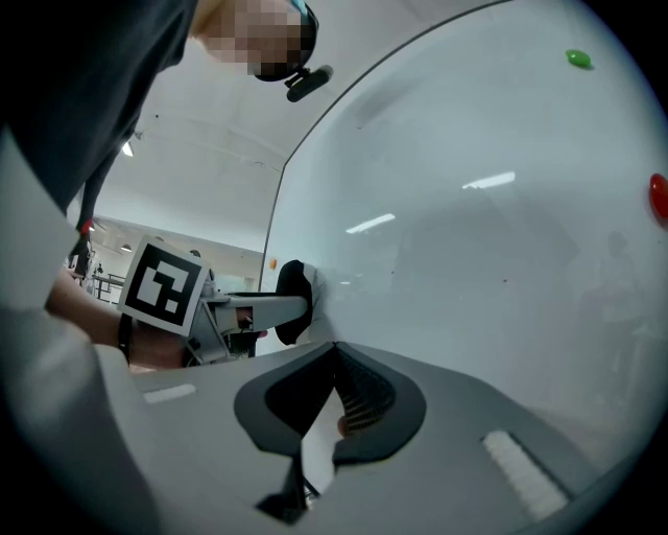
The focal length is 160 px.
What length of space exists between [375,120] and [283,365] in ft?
0.999

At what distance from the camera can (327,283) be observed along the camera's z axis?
0.659ft

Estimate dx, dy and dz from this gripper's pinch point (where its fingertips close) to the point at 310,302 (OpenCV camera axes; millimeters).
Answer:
(-27, -2, 101)

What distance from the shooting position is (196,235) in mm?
3104

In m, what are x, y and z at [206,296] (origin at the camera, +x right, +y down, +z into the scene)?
(-0.116, 0.028, 0.116)

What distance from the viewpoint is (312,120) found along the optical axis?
1.894 m

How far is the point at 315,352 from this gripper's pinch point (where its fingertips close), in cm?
1.8

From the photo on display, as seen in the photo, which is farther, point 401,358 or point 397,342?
point 397,342

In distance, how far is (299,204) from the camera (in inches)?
13.26

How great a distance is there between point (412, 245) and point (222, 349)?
18.7cm

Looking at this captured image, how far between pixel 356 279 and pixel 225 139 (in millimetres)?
3559

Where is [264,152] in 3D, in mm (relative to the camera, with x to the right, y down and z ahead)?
(-1329, -2113, 2436)

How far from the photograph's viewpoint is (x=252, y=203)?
11.618ft

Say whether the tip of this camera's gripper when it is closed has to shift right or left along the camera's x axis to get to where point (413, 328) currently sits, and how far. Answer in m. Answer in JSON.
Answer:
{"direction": "right", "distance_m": 0.067}

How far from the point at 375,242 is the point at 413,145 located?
11.3 cm

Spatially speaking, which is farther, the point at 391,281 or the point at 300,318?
the point at 300,318

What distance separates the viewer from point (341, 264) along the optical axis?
0.609 feet

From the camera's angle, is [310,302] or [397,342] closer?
[397,342]

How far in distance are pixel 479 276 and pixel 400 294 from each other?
6.0cm

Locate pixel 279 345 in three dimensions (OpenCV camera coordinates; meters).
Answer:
(-0.113, 0.161, 0.285)

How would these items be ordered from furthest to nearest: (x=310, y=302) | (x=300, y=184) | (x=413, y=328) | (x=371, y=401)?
(x=300, y=184) > (x=310, y=302) > (x=413, y=328) > (x=371, y=401)

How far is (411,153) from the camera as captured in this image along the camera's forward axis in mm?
133

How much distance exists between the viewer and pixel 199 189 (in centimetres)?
285.4

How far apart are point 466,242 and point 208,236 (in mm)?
4597

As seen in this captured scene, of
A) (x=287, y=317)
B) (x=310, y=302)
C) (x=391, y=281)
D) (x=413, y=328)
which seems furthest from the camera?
(x=310, y=302)

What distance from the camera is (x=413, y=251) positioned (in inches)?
4.73

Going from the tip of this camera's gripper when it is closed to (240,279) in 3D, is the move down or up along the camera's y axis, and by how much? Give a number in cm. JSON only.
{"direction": "down", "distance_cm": 42.1}
